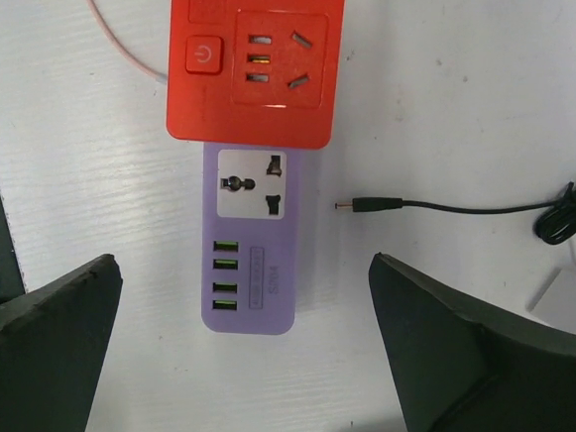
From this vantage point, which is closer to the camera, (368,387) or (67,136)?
(67,136)

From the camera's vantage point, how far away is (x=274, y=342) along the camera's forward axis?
25.0cm

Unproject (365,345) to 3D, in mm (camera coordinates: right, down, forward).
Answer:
(44, 75, 252)

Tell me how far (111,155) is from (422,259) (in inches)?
7.26

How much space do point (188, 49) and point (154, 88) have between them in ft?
0.30

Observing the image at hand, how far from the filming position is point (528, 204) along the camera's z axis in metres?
0.24

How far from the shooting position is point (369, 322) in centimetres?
25.0

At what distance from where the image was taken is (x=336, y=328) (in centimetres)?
25.0

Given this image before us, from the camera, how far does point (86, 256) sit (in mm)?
241

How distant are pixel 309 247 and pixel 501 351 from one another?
16.8 cm

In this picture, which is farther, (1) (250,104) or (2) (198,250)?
(2) (198,250)

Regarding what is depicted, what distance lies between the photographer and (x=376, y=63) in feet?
0.76

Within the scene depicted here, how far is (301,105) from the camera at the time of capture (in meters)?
0.15

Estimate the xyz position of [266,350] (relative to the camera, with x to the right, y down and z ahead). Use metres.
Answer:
(-0.013, 0.079, 0.251)

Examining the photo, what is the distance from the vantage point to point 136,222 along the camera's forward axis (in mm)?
239

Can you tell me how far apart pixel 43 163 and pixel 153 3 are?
10.9 cm
